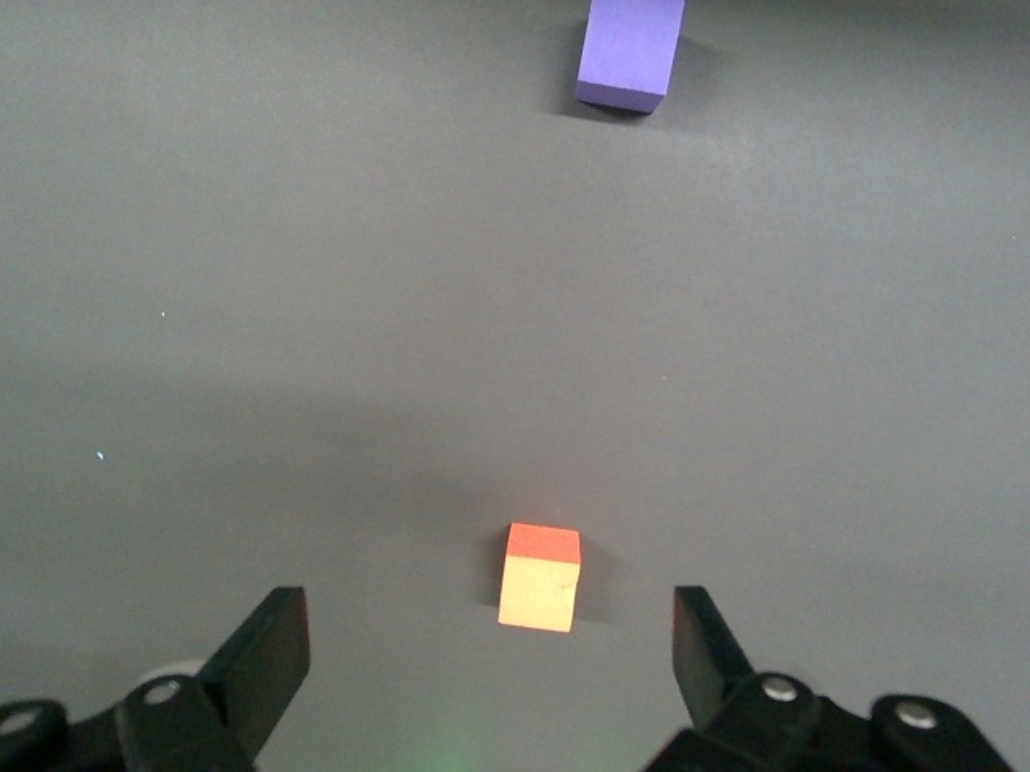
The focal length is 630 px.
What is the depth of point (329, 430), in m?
0.54
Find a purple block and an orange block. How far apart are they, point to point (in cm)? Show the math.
Purple block: pixel (628, 53), depth ~ 41.2 cm
Orange block: pixel (541, 576), depth ~ 49.8 cm
Gap in the image plane ~ 37.8 cm
Depth gap = 49.8 - 41.2 = 8.6 cm
Distance = sqrt(gap in the image plane**2 + depth gap**2) = sqrt(37.8**2 + 8.6**2) = 38.8 cm
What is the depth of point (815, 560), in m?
0.54
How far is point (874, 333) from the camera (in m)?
0.50
